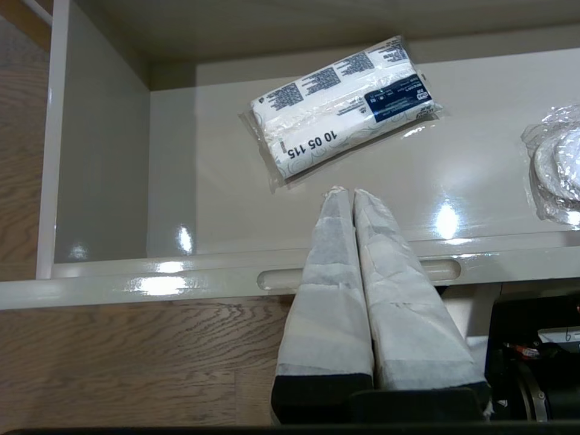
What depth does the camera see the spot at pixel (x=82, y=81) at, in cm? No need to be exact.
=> It's about 39 centimeters away.
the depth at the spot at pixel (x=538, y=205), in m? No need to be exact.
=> Maybe 0.42 meters.
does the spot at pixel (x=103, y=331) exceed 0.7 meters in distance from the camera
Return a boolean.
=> True
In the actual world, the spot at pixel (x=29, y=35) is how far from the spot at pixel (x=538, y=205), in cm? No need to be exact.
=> 125 centimeters
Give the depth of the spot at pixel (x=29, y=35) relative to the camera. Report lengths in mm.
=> The spot at pixel (x=29, y=35) sits about 1079 millimeters away.
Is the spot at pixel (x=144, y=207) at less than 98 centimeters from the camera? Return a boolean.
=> True
